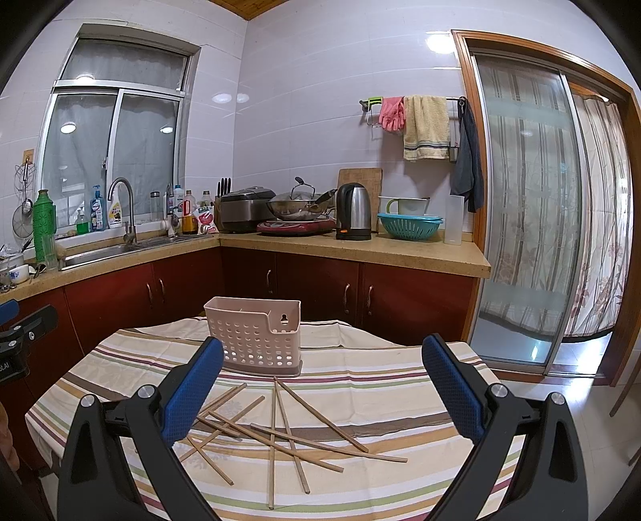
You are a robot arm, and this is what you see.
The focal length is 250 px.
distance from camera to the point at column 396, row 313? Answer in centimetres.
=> Relative to the camera, the point at column 396, row 313 sits at a depth of 76.7 centimetres.
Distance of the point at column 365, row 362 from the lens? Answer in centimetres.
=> Along the camera's viewing axis, the point at column 365, row 362 is 50.3 centimetres out.
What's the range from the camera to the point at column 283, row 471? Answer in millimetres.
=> The depth of the point at column 283, row 471 is 246 millimetres.
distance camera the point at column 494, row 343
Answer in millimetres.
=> The point at column 494, row 343 appears at a camera distance of 1262 millimetres.
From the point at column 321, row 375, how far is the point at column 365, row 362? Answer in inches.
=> The real-world distance between the point at column 321, row 375 and the point at column 365, row 362 is approximately 4.1 inches.
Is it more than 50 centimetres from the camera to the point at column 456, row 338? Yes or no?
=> Yes
